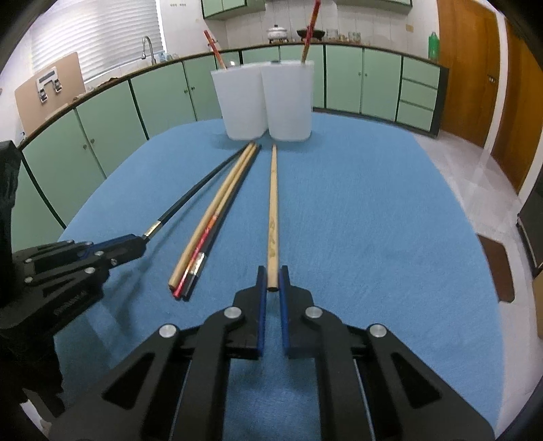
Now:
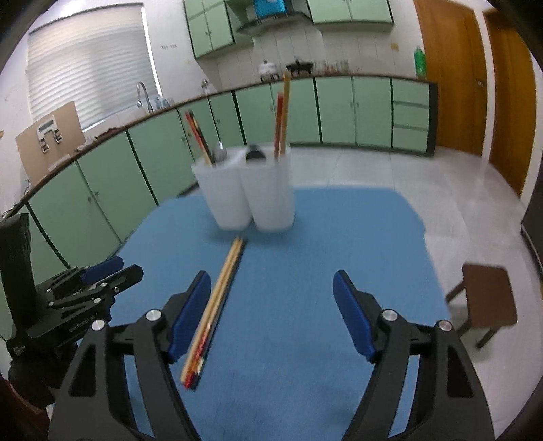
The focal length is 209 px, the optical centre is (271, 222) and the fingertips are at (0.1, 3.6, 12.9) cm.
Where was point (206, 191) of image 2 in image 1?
[222, 96]
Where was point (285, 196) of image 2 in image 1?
[306, 103]
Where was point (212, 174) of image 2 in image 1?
[232, 73]
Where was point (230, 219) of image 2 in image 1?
[244, 128]
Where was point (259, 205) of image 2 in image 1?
[277, 109]
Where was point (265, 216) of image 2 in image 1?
[282, 124]
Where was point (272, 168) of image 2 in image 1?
[298, 66]
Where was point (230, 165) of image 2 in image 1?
[251, 66]
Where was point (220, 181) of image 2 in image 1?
[239, 81]
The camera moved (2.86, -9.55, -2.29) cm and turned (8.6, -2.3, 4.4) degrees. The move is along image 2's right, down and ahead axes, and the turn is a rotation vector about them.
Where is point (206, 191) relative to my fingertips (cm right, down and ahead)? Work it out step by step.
In image 1: (222, 96)
Lens distortion: too large to triangulate
Depth ≈ 32.3 cm
Right of the camera ≈ -10.5 cm
Down from the camera ≈ -4.9 cm
From the fingertips = (right, down, depth) − fingertips = (-10.5, -4.9, 32.3) − (0.1, 3.6, 12.9) = (-10.6, -8.5, 19.4) cm
Is that point where the fingertips would close? no
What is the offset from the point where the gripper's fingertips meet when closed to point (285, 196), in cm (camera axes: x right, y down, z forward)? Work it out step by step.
In image 1: (306, 103)
Lens distortion: too large to triangulate
Depth ≈ 30.1 cm
Right of the camera = (x − centre x) × depth / focal length = (285 − 271) × 30.1 / 209 = 2.0 cm
Down from the camera = (y − centre y) × depth / focal length = (196 − 222) × 30.1 / 209 = -3.7 cm
From the fingertips = (right, down, depth) − fingertips = (2.0, -3.7, 30.1) − (0.1, 3.6, 12.9) = (1.9, -7.3, 17.2) cm
Is that point where the fingertips would close? no
